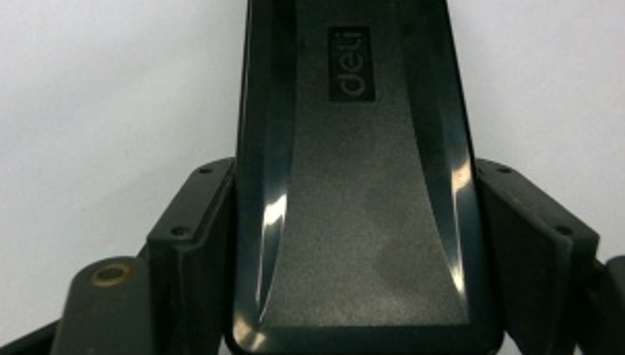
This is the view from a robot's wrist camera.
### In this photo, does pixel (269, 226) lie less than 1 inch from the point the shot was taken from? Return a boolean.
False

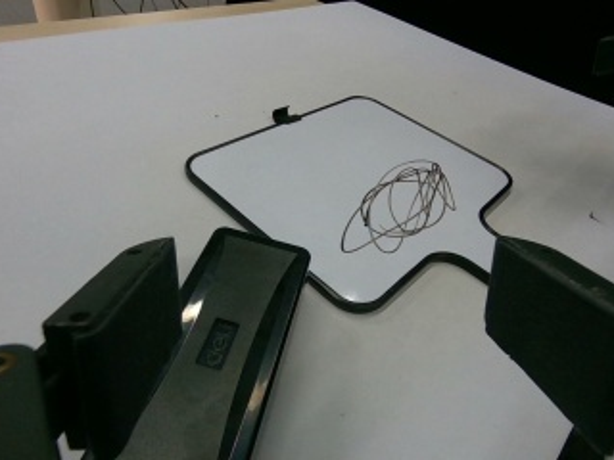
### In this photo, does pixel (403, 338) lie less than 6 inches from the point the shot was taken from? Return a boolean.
False

